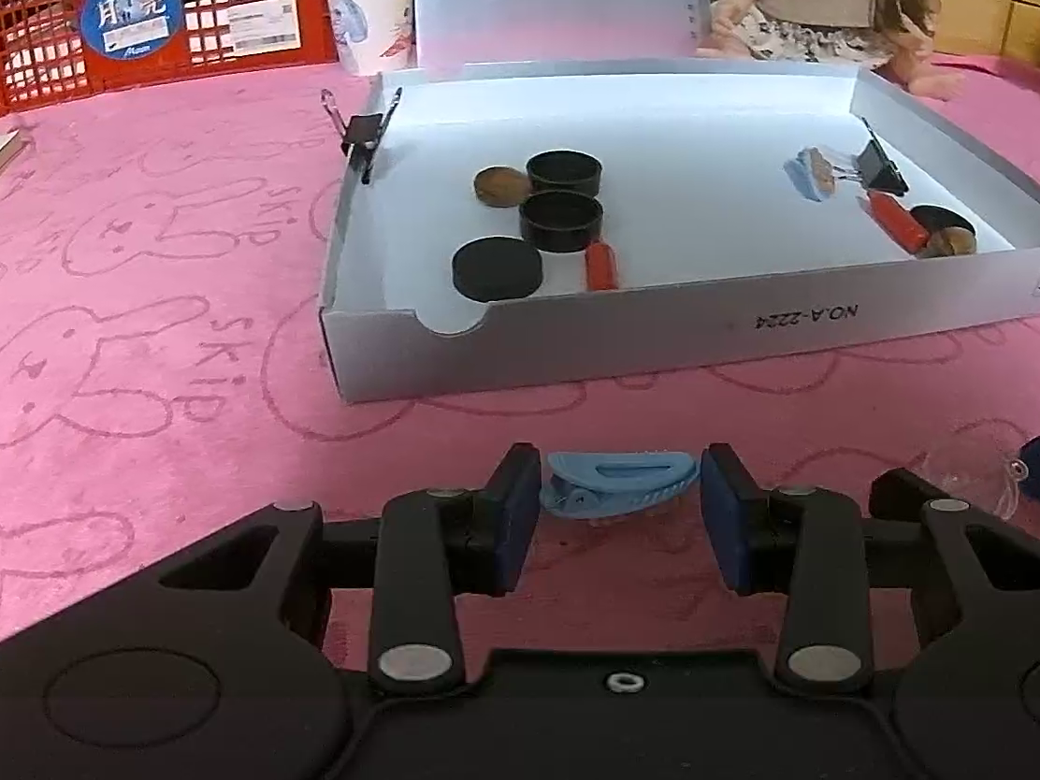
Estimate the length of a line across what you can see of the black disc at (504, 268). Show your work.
Real span ~ 3.3 cm
Endpoints: (452, 273), (542, 266)
Apparent span = sqrt((542 - 452)**2 + (273 - 266)**2) = 90 px
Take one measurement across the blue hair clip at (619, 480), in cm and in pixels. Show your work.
Real span ~ 1.5 cm
Endpoints: (619, 453), (620, 518)
Apparent span = sqrt((620 - 619)**2 + (518 - 453)**2) = 65 px
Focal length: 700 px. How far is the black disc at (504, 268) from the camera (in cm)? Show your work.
Depth = focal length * real span / apparent span = 700 * 3.3 / 90 = 25.7 cm
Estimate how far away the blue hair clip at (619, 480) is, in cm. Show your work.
Depth = focal length * real span / apparent span = 700 * 1.5 / 65 = 16.2 cm
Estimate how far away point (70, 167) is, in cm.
33.5
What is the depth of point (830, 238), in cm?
29.6
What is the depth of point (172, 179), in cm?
32.1
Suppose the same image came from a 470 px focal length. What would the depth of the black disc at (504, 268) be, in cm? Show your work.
Depth = focal length * real span / apparent span = 470 * 3.3 / 90 = 17.2 cm
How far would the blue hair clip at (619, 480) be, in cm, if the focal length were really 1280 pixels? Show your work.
Depth = focal length * real span / apparent span = 1280 * 1.5 / 65 = 29.5 cm
